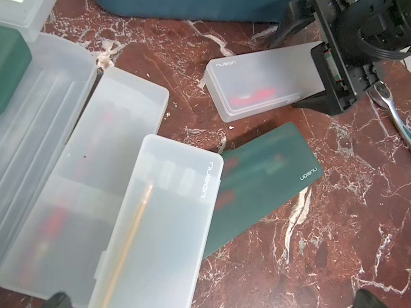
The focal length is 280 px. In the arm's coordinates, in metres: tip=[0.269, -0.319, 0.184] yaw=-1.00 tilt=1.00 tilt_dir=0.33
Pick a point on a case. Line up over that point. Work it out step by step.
Case: at (258, 82)
Where the gripper would land: (150, 301)
Gap right in the picture: about 0.112 m
Gap up in the picture: about 0.223 m
Picture right, in the arm's axes = (cos(yaw), sin(yaw)) = (cos(-1.00), sin(-1.00)) = (0.540, -0.841)
Picture up, in the arm's axes = (-sin(yaw), cos(yaw)) = (0.841, 0.540)
Move = gap right * picture right + gap up * picture up = 0.112 * (0.540, -0.841) + 0.223 * (0.841, 0.540) = (0.248, 0.026) m
New position = tip + move = (0.269, -0.319) + (0.248, 0.026) = (0.517, -0.293) m
Length of the move = sqrt(0.248^2 + 0.026^2) = 0.249 m
Lined up to begin with (within 0.02 m)? 0.249 >= 0.02, so no
